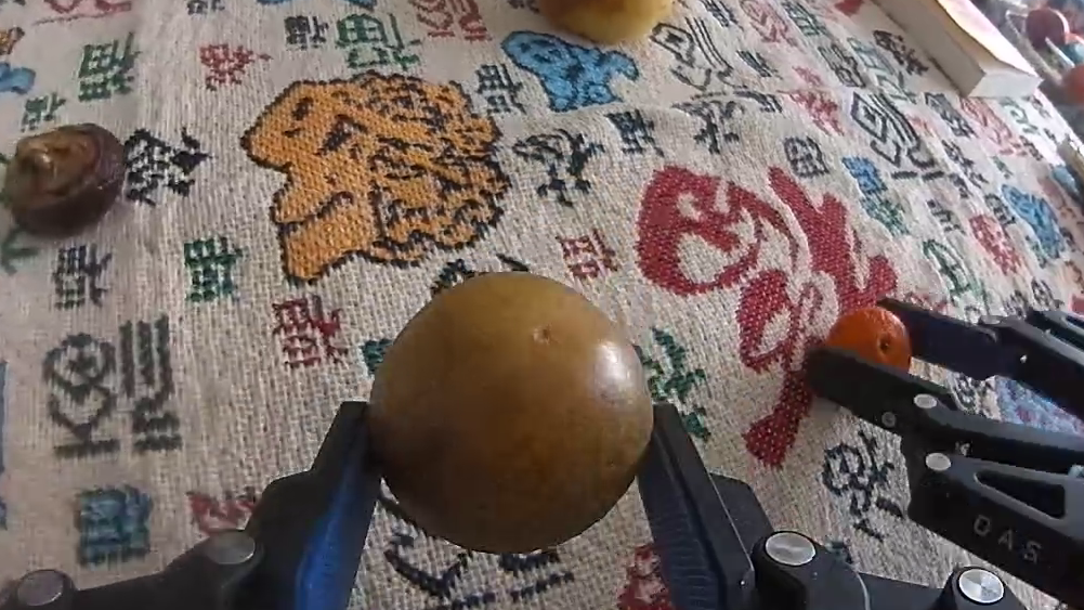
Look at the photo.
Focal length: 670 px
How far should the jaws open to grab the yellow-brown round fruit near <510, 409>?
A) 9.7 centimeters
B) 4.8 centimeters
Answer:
B
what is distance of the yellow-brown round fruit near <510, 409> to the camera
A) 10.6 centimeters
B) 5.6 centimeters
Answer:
A
